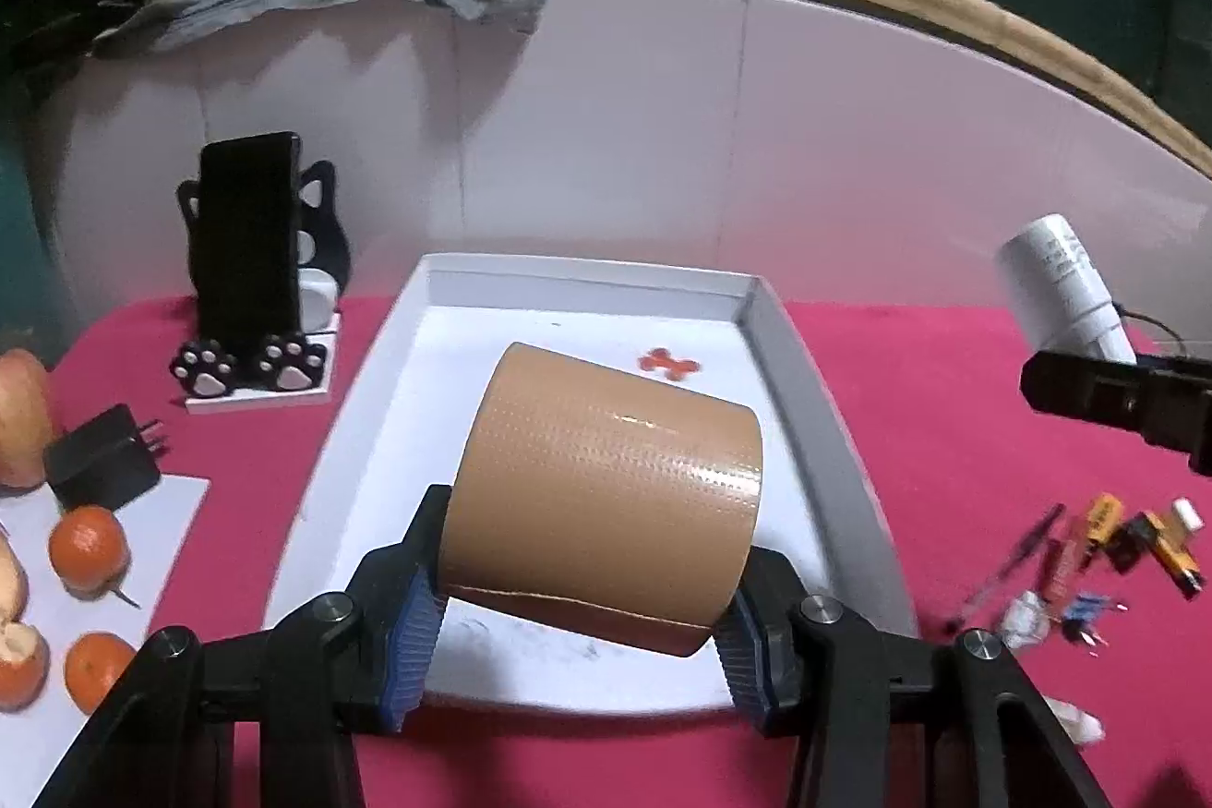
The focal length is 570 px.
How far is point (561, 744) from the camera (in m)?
0.181
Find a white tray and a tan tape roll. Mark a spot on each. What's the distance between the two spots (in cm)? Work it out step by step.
White tray: pixel (397, 439), depth ≈ 30.7 cm
Tan tape roll: pixel (603, 510), depth ≈ 8.4 cm
Gap across the image ≈ 10.4 cm
Depth gap = 30.7 − 8.4 = 22.3 cm
Straight-line distance = √(gap across the image² + depth gap²) = √(10.4² + 22.3²) = 24.6 cm
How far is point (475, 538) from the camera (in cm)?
8.3
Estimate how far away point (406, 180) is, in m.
0.380
